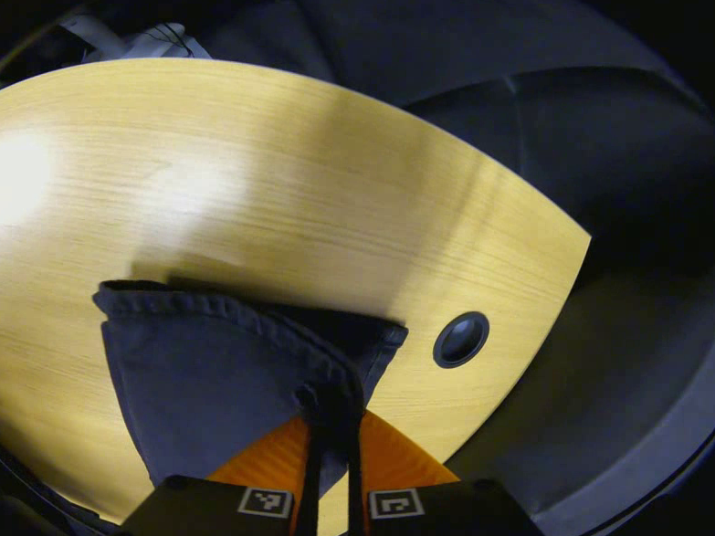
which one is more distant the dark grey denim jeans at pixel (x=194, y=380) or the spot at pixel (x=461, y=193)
Looks like the spot at pixel (x=461, y=193).
